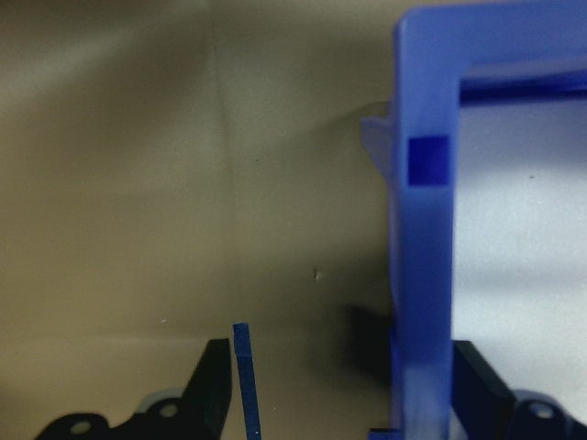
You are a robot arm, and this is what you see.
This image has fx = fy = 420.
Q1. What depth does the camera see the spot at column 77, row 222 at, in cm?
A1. 24.7cm

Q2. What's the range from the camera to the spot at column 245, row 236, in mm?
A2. 237mm

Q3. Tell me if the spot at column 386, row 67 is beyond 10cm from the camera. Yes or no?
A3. yes

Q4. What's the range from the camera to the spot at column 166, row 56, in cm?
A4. 22.2cm

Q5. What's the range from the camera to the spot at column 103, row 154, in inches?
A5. 9.3in

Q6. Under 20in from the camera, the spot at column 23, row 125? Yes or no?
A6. yes

